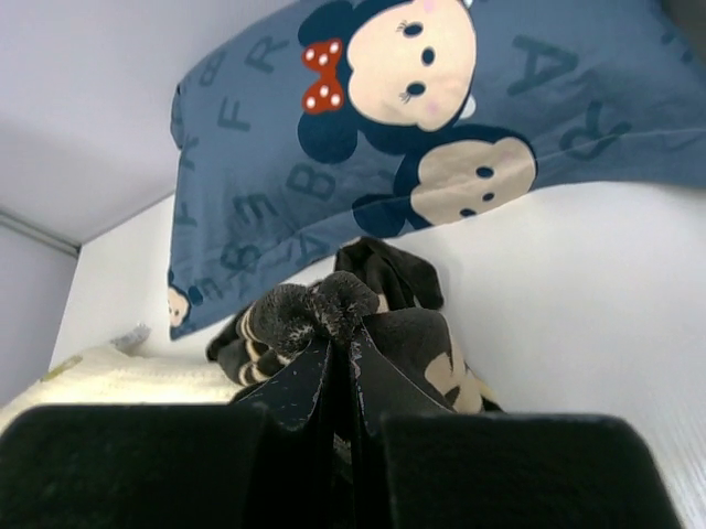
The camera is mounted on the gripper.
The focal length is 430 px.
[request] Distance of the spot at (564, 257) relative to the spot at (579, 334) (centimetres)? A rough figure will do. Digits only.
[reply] 8
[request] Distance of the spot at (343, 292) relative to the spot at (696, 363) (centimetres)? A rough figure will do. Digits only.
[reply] 36
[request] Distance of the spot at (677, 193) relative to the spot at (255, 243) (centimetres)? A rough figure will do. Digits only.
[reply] 49
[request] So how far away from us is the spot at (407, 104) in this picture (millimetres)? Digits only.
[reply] 441
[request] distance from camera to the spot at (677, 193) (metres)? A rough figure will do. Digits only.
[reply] 0.41
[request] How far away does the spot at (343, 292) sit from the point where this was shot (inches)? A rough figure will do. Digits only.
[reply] 5
